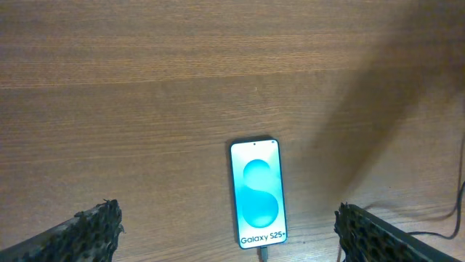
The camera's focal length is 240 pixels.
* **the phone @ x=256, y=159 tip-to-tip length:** 16 cm
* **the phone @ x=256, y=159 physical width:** 7 cm
